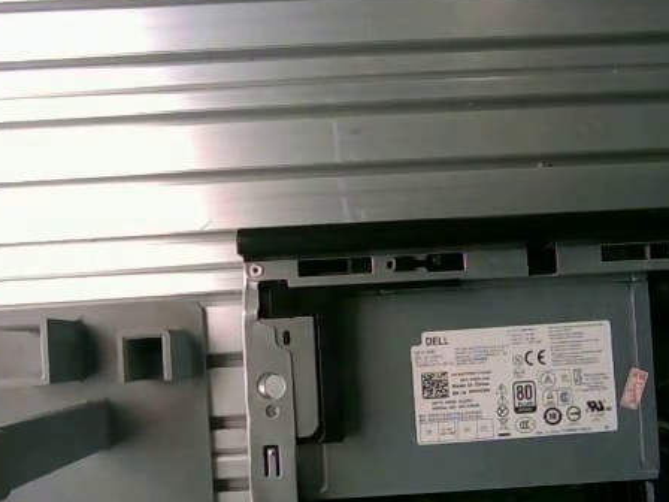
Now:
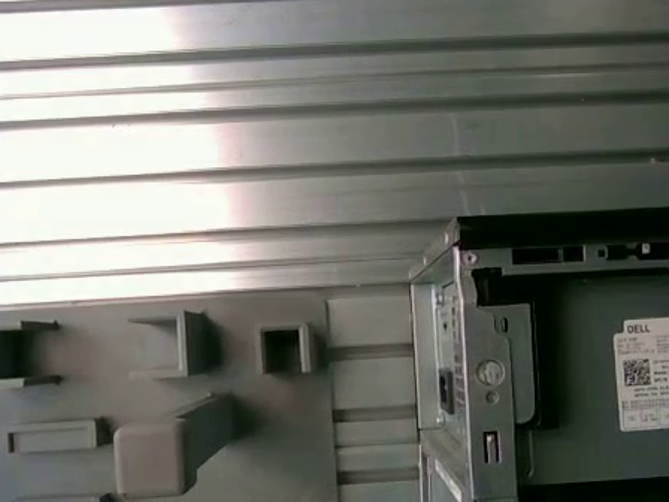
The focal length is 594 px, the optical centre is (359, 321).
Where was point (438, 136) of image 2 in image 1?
[318, 142]
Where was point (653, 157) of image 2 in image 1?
[540, 162]
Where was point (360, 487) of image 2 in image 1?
[238, 495]
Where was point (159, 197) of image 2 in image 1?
[38, 205]
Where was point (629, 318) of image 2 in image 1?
[427, 330]
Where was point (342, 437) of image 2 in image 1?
[220, 444]
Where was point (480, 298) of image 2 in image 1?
[261, 310]
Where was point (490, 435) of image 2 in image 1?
[271, 449]
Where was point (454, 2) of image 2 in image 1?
[336, 7]
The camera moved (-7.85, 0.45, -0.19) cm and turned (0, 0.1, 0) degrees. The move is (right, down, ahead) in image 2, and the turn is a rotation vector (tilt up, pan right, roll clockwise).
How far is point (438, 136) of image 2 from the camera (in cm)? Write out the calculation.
Same point in image 1: (318, 142)
Lens distortion: small
With the camera's turn undone = (318, 142) rotated by (0, -0.1, 0) degrees = (317, 142)
Disparity in x = 317 - 438 = -121 px
Pixels from centre = 317 - 359 = -42 px
Depth = (focal length * move right - pixels from centre * move ahead) / disparity = (594 * (-7.85) - (-42) * (-0.19)) / (-121) = (-4662.9 - 7.98) / (-121) = -4670.88 / (-121) = 38.6 cm
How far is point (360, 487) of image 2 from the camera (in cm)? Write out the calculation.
Same point in image 1: (238, 495)
Lens distortion: small
With the camera's turn undone = (238, 495) rotated by (0, -0.1, 0) degrees = (237, 495)
Disparity in x = 237 - 360 = -123 px
Pixels from centre = 237 - 359 = -122 px
Depth = (focal length * move right - pixels from centre * move ahead) / disparity = (594 * (-7.85) - (-122) * (-0.19)) / (-123) = (-4662.9 - 23.18) / (-123) = -4686.08 / (-123) = 38.1 cm
